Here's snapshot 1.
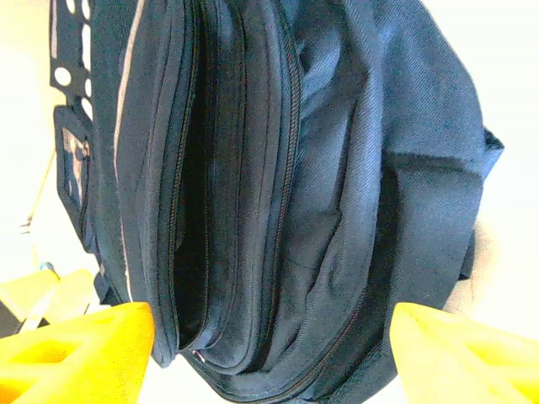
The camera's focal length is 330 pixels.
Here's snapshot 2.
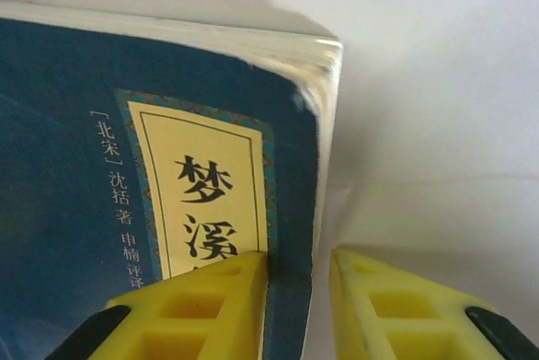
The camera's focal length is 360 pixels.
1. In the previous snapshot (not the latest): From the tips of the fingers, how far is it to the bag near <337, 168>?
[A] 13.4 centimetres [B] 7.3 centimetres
B
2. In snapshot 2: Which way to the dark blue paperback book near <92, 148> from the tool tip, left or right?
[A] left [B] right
A
